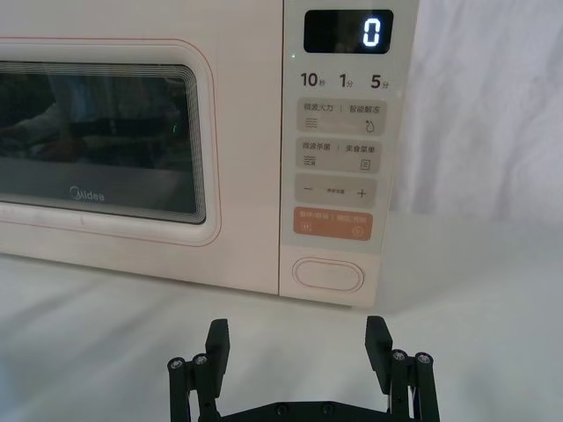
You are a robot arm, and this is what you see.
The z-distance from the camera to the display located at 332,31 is 207 millimetres.
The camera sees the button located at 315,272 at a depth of 278 millimetres.
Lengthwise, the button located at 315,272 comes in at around 55 millimetres.
